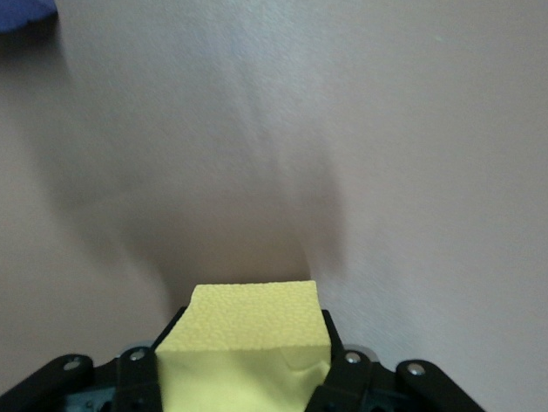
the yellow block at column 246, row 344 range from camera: 10.9 centimeters
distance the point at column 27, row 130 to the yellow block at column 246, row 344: 15.2 centimeters
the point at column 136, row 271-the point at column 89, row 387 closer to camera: the point at column 89, row 387
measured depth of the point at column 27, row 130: 16.7 centimeters
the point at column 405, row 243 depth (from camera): 17.0 centimeters
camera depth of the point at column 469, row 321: 17.6 centimeters
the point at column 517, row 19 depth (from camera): 15.5 centimeters
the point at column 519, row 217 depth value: 16.7 centimeters
